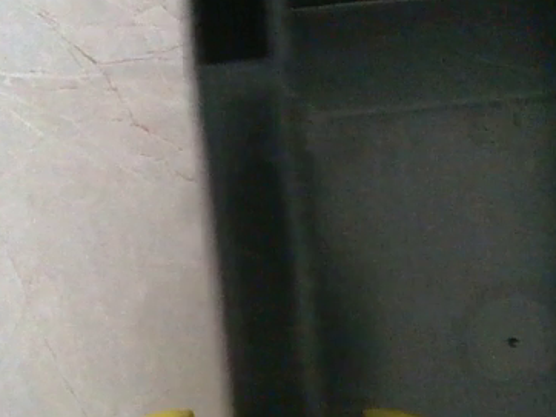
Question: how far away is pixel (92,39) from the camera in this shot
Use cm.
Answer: It's 13.2 cm away.

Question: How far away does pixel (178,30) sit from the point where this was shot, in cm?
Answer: The depth is 13.3 cm.

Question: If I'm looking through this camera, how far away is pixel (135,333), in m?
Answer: 0.134 m.

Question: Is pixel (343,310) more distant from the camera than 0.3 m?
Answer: No.

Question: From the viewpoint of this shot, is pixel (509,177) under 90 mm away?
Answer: No.

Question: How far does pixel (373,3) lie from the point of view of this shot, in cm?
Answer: 12.4 cm or so.

